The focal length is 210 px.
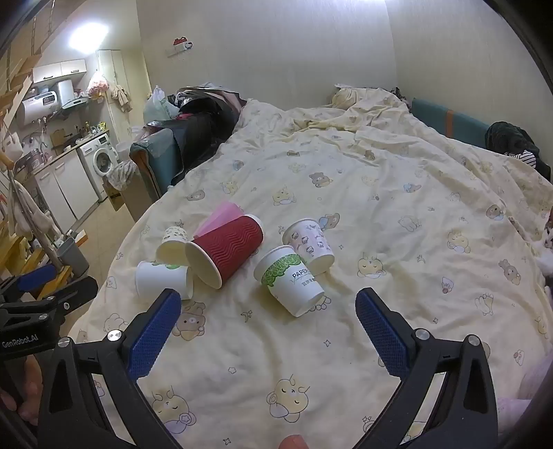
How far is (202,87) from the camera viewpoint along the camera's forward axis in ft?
3.909

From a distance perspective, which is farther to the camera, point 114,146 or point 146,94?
point 146,94

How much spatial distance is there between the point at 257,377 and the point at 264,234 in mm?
262

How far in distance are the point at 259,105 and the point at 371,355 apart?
4.320 feet

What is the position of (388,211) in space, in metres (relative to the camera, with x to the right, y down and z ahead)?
(0.250, -0.039, 0.392)

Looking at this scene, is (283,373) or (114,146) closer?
(283,373)

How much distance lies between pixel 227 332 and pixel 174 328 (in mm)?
81

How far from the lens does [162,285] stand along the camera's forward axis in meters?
0.275

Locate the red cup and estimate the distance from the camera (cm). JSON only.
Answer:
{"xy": [225, 250], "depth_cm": 30.8}

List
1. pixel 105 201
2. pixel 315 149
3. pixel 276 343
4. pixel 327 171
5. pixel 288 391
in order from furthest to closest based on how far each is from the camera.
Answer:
1. pixel 105 201
2. pixel 315 149
3. pixel 327 171
4. pixel 276 343
5. pixel 288 391

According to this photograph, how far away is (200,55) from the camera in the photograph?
1.181 meters

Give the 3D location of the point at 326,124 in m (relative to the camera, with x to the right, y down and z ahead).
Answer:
(0.310, -0.562, 1.007)

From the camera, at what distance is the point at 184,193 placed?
0.520 meters

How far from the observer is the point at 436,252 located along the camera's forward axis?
290 millimetres

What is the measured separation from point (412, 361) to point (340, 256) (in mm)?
298

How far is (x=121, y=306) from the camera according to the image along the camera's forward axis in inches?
10.84

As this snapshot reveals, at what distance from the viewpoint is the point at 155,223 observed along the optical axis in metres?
0.418

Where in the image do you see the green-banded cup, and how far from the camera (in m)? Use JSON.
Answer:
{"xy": [290, 281], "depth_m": 0.258}

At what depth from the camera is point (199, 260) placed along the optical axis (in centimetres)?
30.4
